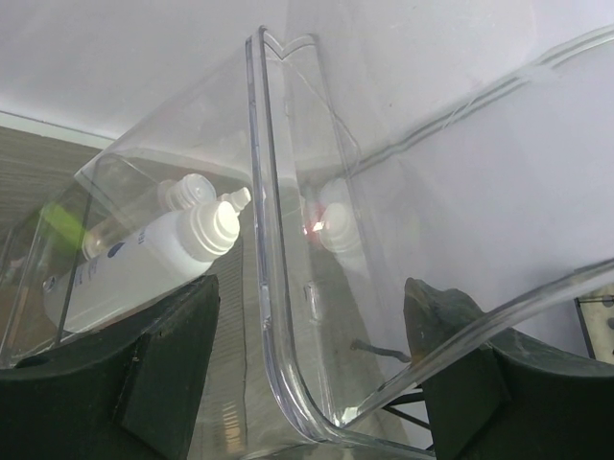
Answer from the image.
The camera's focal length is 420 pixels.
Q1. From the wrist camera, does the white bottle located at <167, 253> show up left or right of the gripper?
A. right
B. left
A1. B.

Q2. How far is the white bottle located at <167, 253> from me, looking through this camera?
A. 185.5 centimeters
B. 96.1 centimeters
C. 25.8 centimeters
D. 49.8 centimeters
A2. C.

